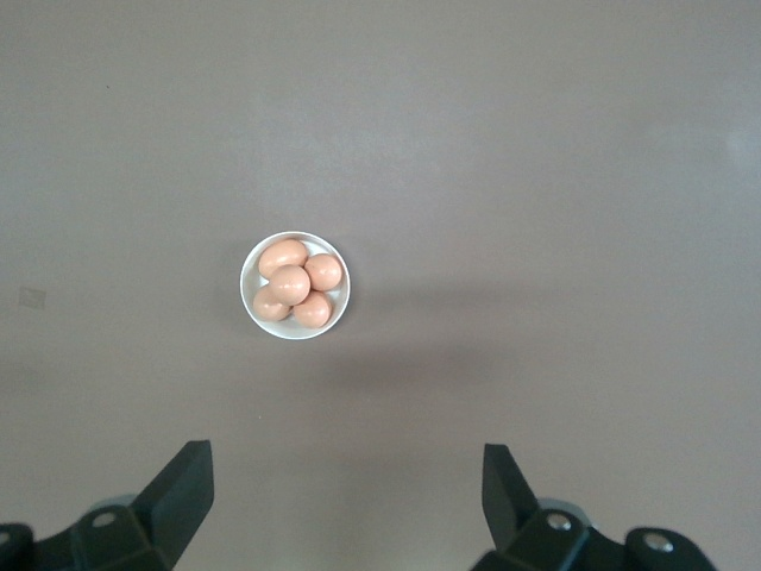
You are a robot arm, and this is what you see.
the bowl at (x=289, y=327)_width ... 4.8 inches
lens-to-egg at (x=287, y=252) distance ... 19.9 inches
